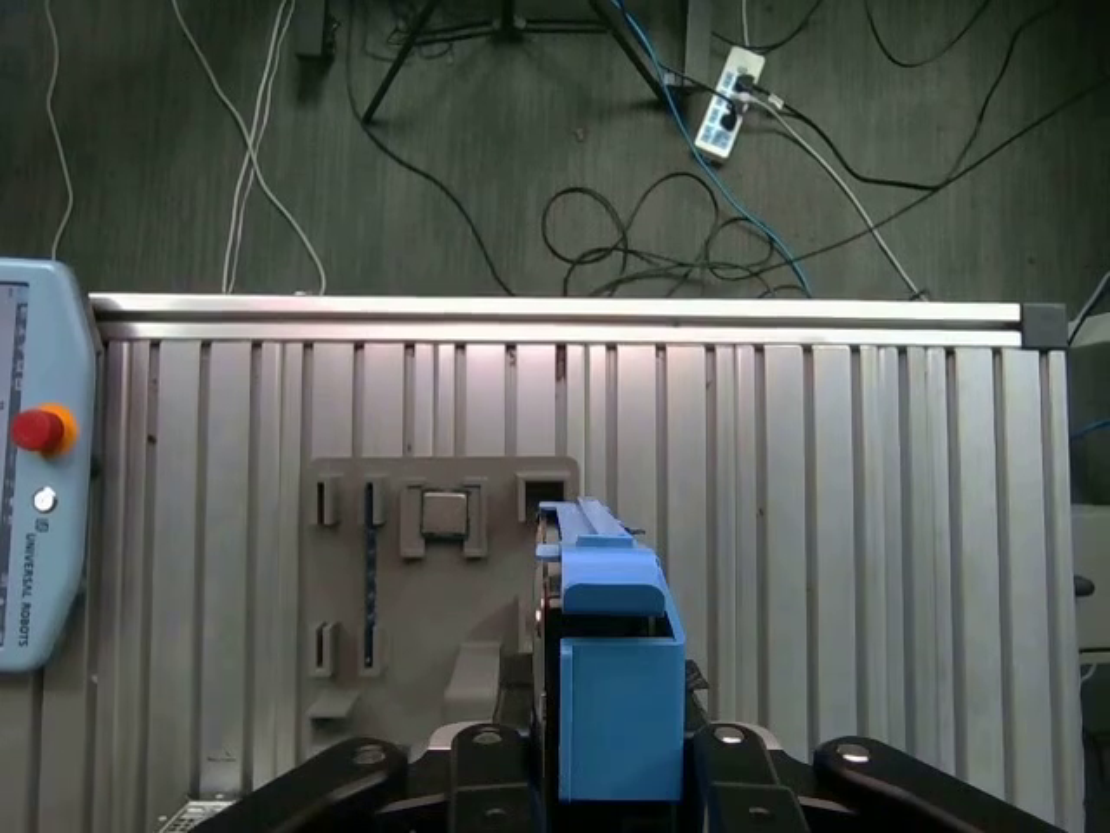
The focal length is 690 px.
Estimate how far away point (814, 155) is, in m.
1.443
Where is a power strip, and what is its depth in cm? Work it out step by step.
Pixel: (718, 134)
Endpoints: (709, 157), (749, 51)
Span in the image = √((749 - 709)² + (157 - 51)²) = 113 px
Actual span ≈ 24.3 cm
Distance = focal length × actual span / span in the image = 690 × 24.3 / 113 = 148.4 cm
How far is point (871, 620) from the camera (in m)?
0.548
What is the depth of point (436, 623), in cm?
52.7
